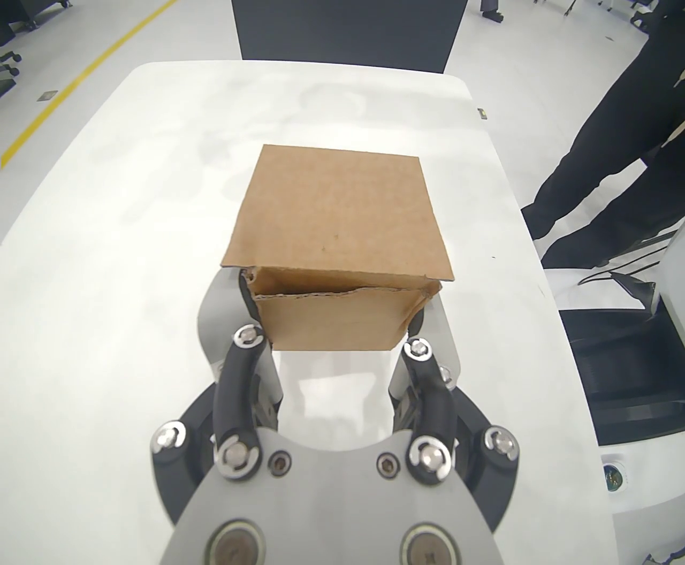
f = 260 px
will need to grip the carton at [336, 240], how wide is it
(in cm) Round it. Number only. 8
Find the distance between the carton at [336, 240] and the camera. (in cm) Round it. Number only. 9
